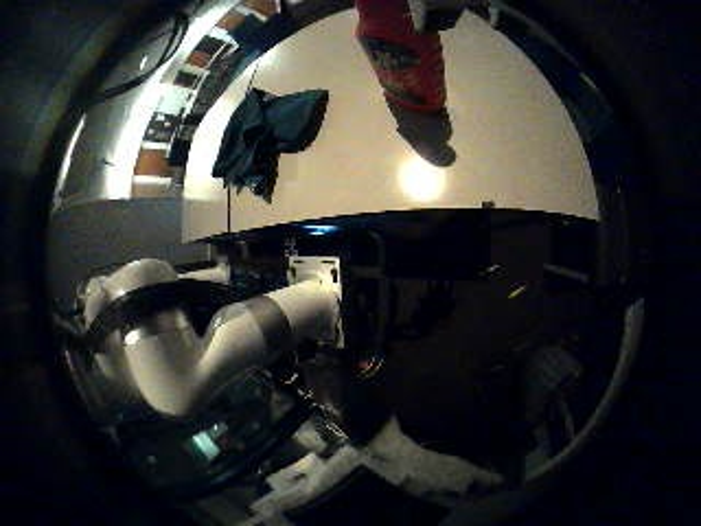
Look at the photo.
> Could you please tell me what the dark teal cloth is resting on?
The dark teal cloth is on the pale table.
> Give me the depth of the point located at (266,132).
26.9 cm
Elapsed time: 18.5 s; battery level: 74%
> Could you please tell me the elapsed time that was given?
The elapsed time is 18.5 s.
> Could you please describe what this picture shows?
A dim fisheye view shows a pale table with a dark teal cloth and a red object at its top edge, with a white robot arm and a dark, cluttered area below.
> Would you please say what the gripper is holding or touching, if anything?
It's unclear; possibly the red object
